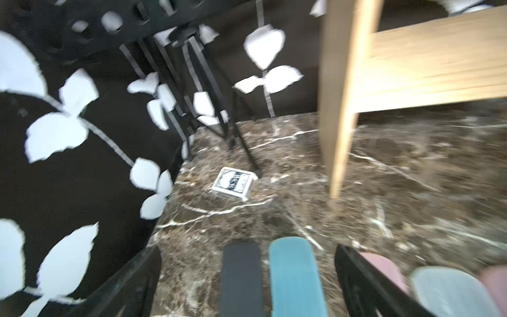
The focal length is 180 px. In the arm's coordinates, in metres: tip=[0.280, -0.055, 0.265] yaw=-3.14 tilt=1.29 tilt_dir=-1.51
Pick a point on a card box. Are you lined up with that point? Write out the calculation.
Card box: at (233, 183)
Going straight down, the gripper lands: below the image
Error right in the image ≈ -0.085 m
Error up in the image ≈ 0.230 m
Image right, in the arm's axes = (cos(yaw), sin(yaw)) = (cos(-3.14), sin(-3.14)) = (-1.000, -0.002)
Image up, in the arm's axes = (-sin(yaw), cos(yaw)) = (0.002, -1.000)
Move = error right × image right + error up × image up = -0.085 × (-1.000, -0.002) + 0.230 × (0.002, -1.000) = (0.085, -0.230) m
Goal = tip + move = (0.280, -0.055) + (0.085, -0.230) = (0.365, -0.285) m
Distance to move = √(0.085² + (-0.230)²) = 0.245 m
Lined up (within 0.02 m)? 0.245 ≥ 0.02, so no
